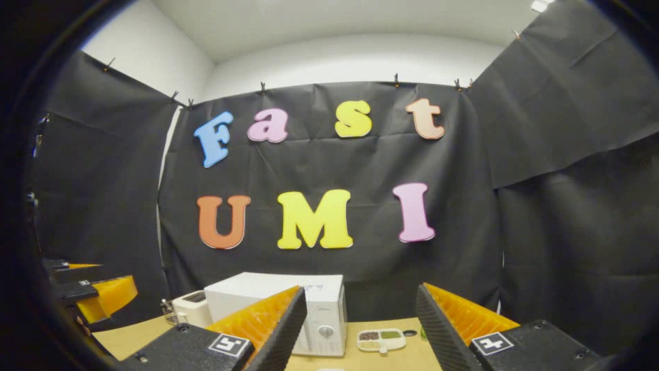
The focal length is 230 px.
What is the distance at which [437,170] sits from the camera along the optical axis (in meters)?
0.99

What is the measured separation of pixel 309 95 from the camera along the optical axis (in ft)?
4.14

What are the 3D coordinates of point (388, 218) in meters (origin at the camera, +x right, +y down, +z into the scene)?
(0.270, 0.171, 0.997)

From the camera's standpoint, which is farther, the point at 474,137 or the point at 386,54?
the point at 386,54

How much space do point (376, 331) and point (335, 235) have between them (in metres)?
0.52

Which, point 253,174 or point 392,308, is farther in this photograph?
point 253,174

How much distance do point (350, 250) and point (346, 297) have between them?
257 mm

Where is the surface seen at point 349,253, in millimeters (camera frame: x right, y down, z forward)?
(89, 350, 975)

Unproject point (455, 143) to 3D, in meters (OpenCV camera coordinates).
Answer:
(0.641, -0.259, 1.010)

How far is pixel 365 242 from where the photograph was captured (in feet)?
3.22

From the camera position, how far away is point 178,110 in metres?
1.13

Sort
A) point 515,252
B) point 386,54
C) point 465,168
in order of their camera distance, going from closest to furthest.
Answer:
point 515,252 → point 465,168 → point 386,54

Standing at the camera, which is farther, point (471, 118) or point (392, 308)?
point (471, 118)

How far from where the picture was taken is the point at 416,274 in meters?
0.89

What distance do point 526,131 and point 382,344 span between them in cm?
111.1

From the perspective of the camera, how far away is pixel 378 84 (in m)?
1.23

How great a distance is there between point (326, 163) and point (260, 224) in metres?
0.48

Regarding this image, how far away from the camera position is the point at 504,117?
2.641 ft

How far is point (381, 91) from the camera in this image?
3.983ft

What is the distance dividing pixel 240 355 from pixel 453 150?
1.19 metres

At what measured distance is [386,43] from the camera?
5.614 ft

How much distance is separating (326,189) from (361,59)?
1427mm

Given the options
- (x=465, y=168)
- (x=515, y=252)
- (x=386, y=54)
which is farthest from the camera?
(x=386, y=54)
